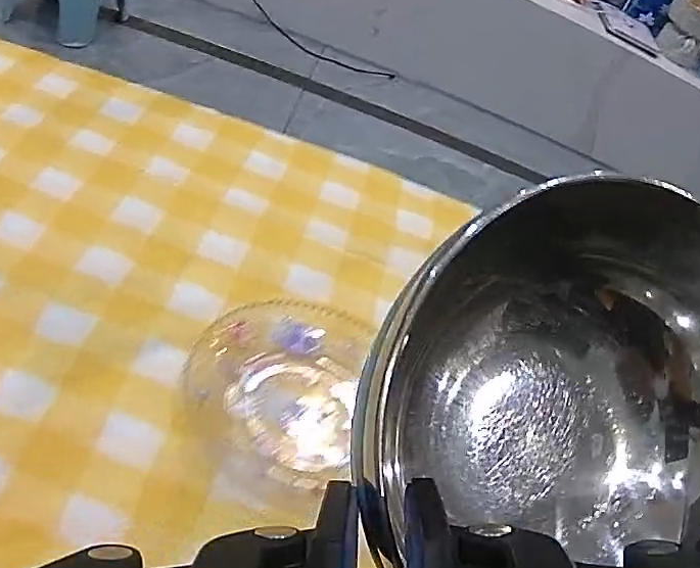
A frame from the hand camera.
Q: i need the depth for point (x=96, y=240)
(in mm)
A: about 462 millimeters
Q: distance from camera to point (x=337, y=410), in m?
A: about 0.429 meters
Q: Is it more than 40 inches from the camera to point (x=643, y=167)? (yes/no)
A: yes
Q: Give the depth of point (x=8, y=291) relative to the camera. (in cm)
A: about 40.9 centimeters
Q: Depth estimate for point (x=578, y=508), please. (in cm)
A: about 18.2 centimeters
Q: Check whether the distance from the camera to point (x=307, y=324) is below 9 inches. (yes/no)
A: no
